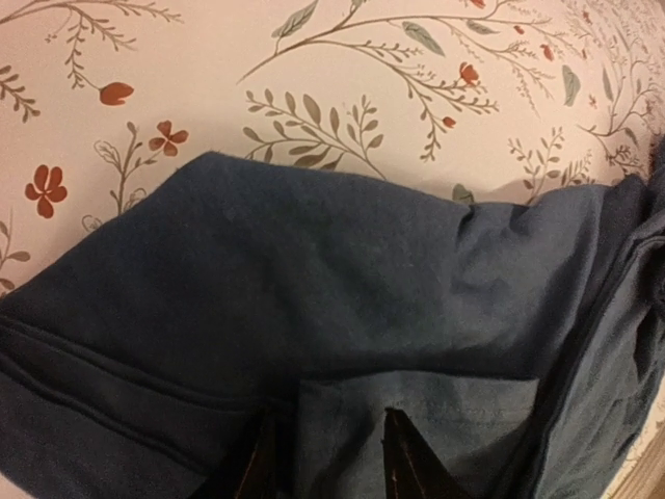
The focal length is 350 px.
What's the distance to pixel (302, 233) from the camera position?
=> Approximately 0.087 m
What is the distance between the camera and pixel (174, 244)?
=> Approximately 0.080 m
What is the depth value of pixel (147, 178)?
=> Approximately 0.100 m
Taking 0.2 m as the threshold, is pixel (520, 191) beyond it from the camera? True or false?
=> False
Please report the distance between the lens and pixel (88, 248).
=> Approximately 0.082 m
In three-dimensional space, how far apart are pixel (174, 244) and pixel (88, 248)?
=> Approximately 0.028 m
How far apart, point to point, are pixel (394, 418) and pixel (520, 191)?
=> Approximately 0.117 m
